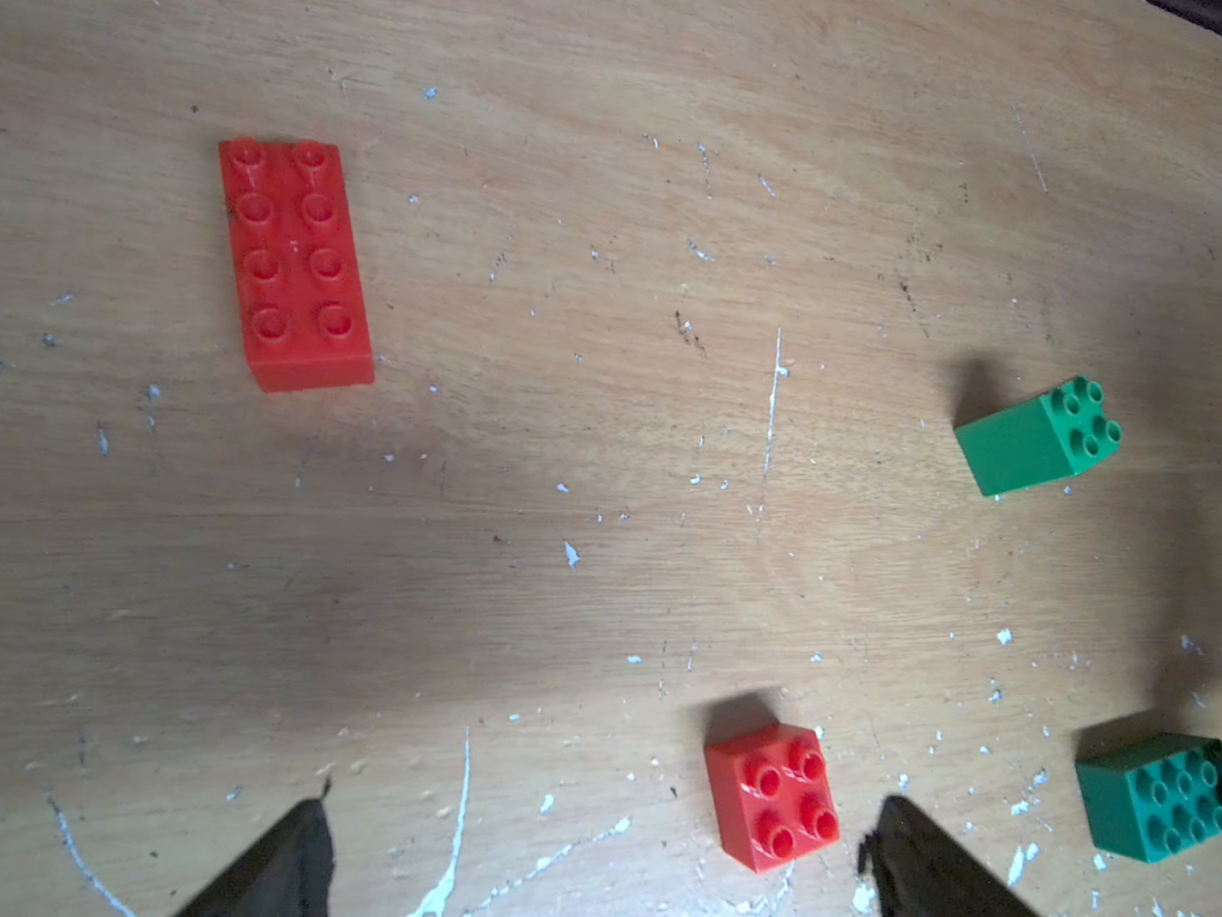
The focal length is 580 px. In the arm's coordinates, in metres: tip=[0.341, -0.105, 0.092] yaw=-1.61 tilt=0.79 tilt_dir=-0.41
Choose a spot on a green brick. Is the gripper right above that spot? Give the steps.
Green brick: pixel (1053, 436)
Spot straight below the gripper: (493, 751)
Gap right in the picture ~ 0.207 m
Gap up in the picture ~ 0.102 m
Picture right, in the arm's axes = (cos(yaw), sin(yaw)) = (cos(-1.61), sin(-1.61)) = (-0.039, -0.999)
Picture up, in the arm's axes = (-sin(yaw), cos(yaw)) = (0.999, -0.039)
Move = gap right * picture right + gap up * picture up = 0.207 * (-0.039, -0.999) + 0.102 * (0.999, -0.039) = (0.094, -0.211) m
Target = tip + move = (0.341, -0.105) + (0.094, -0.211) = (0.435, -0.316) m
Length of the move = sqrt(0.094**2 + (-0.211)**2) = 0.231 m
Lined up (within 0.02 m)? 0.231 >= 0.02, so no
